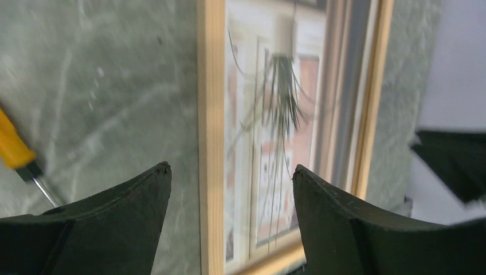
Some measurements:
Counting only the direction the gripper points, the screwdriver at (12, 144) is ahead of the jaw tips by 0.02 m.
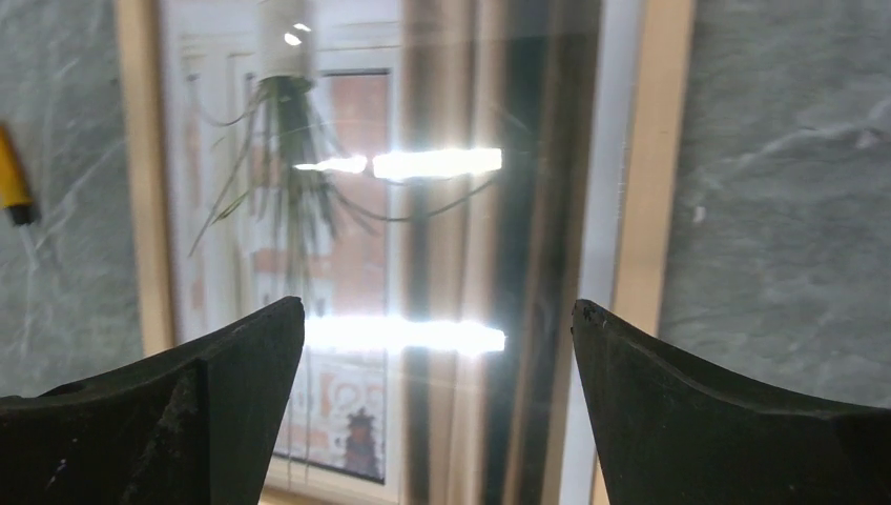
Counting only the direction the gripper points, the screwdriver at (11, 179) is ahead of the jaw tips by 0.19 m.
